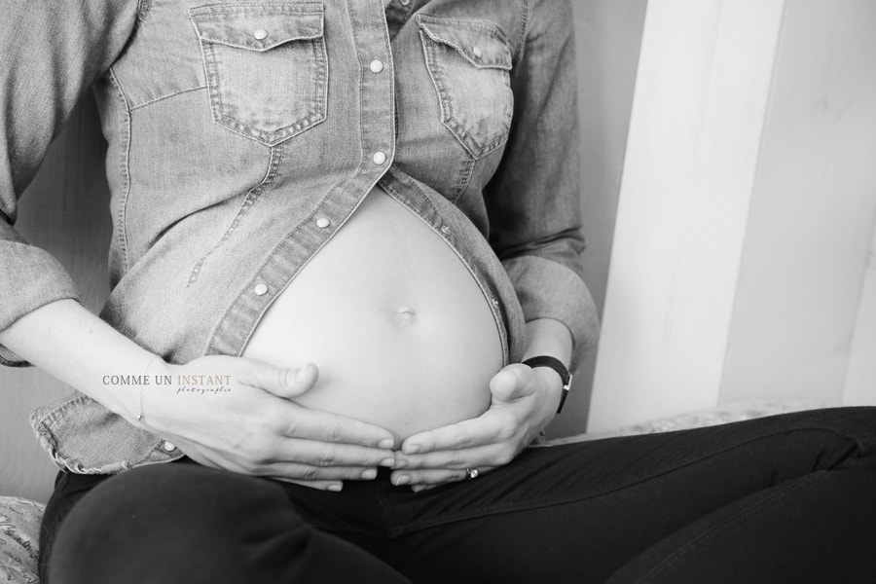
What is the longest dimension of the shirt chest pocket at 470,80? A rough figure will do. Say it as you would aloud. eleven centimetres
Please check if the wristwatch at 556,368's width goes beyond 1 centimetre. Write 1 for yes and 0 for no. 1
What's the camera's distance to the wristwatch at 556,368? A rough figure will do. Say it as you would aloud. ninety-eight centimetres
